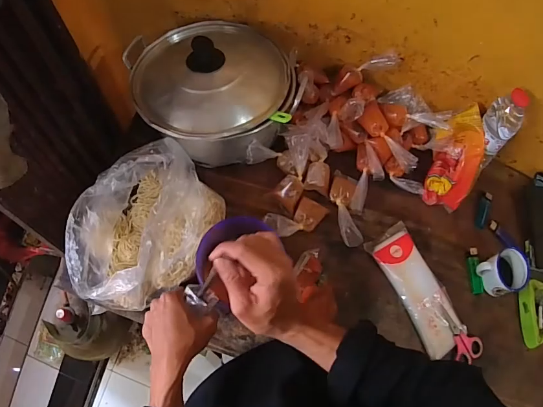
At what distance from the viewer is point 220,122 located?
2.040 feet

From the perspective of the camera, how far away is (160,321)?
43.4 cm

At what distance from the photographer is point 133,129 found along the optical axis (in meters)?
0.958

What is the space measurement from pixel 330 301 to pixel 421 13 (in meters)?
0.459

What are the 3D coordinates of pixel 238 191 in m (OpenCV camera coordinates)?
(-0.058, -0.021, 0.702)

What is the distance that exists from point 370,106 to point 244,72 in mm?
237

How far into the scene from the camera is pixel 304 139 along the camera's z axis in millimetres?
643

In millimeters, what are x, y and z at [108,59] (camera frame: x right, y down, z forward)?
(-351, -343, 820)

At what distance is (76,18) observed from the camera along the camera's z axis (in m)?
0.675

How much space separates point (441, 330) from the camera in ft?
1.923

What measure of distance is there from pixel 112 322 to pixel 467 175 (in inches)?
42.58

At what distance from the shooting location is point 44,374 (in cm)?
121.9

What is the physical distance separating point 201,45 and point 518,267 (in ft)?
2.075

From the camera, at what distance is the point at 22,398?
1180 millimetres

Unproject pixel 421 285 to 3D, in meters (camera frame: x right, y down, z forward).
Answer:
(0.250, 0.123, 0.611)

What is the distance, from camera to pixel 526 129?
64.5 centimetres

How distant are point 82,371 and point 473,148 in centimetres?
135.8
